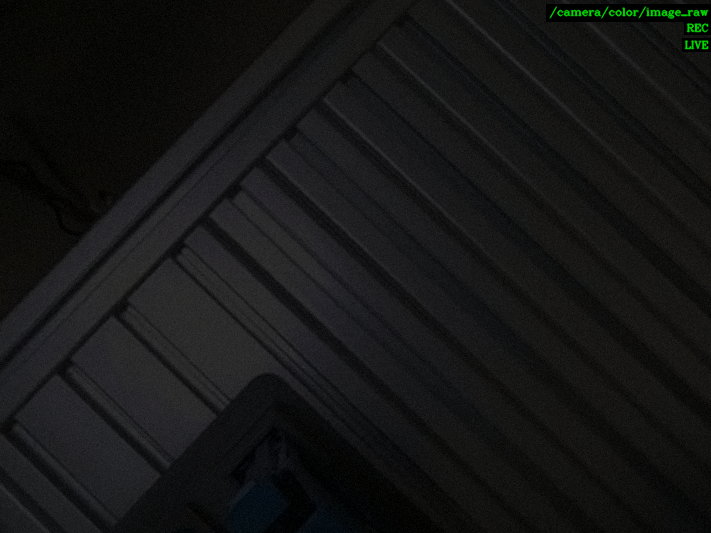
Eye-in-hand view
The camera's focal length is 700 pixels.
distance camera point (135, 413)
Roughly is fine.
I'd say 32 centimeters.
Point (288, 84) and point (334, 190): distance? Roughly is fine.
Around 6 centimeters, point to point.
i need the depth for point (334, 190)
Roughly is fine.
Close to 35 centimeters.
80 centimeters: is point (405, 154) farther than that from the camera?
no
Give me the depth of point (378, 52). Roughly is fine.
Roughly 36 centimeters.
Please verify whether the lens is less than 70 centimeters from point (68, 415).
yes
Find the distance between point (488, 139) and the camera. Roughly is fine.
It's roughly 36 centimeters from the lens.
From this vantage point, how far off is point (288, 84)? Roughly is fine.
Around 35 centimeters.
